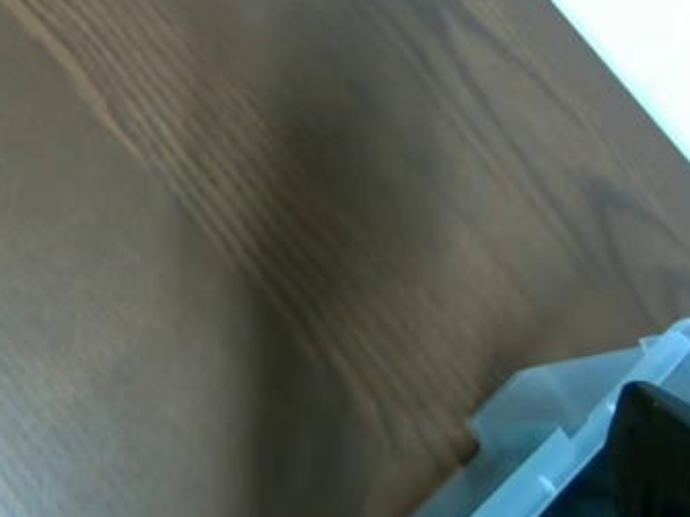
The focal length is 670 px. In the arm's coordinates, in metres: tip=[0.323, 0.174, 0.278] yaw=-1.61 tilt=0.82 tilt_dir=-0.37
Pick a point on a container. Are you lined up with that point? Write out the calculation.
Container: pixel (544, 406)
Where the gripper would land, going straight down: (87, 403)
Gap right in the image: about 0.259 m
Gap up in the image: about -0.001 m
Image right, in the arm's axes = (cos(yaw), sin(yaw)) = (cos(-1.61), sin(-1.61)) = (-0.039, -0.999)
Image up, in the arm's axes = (-sin(yaw), cos(yaw)) = (0.999, -0.039)
Move = gap right * image right + gap up * image up = 0.259 * (-0.039, -0.999) + (-0.001) * (0.999, -0.039) = (-0.011, -0.259) m
Goal = tip + move = (0.323, 0.174) + (-0.011, -0.259) = (0.312, -0.085) m
Distance to move = sqrt((-0.011)^2 + (-0.259)^2) = 0.259 m
Lined up (within 0.02 m)? 0.259 >= 0.02, so no
